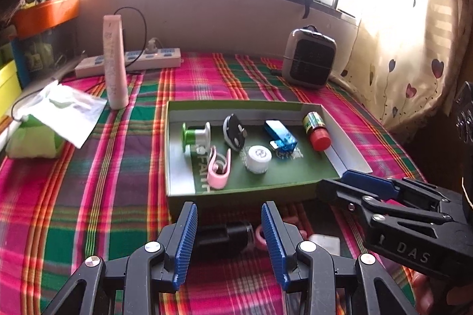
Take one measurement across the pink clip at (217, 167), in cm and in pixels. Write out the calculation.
Physical size ≈ 2.2 cm
Opposite edges: (208, 166), (230, 169)
Size in the image = √((230 − 208)² + (169 − 166)²) = 22 px
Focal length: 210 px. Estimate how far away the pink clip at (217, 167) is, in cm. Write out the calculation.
Distance from the camera = focal length × physical size ÷ size in the image = 210 × 2.2 ÷ 22 = 21.0 cm
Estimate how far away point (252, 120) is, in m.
0.298
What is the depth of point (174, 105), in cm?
25.9
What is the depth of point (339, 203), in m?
0.134
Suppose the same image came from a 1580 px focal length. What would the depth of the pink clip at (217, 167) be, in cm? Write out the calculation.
Distance from the camera = focal length × physical size ÷ size in the image = 1580 × 2.2 ÷ 22 = 158.0 cm
